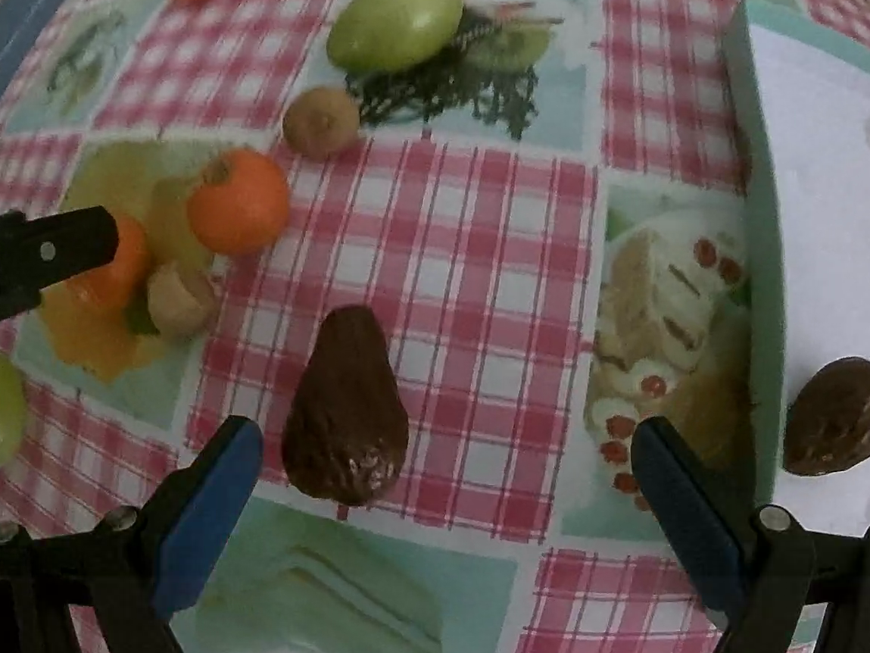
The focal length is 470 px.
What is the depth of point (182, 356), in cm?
14.6
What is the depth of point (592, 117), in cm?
15.8
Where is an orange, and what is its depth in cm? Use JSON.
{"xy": [117, 264], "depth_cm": 13.2}
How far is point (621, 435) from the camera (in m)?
0.13
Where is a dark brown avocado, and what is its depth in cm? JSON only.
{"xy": [345, 426], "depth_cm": 11.0}
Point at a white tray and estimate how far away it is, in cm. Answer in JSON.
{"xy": [759, 241], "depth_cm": 12.5}
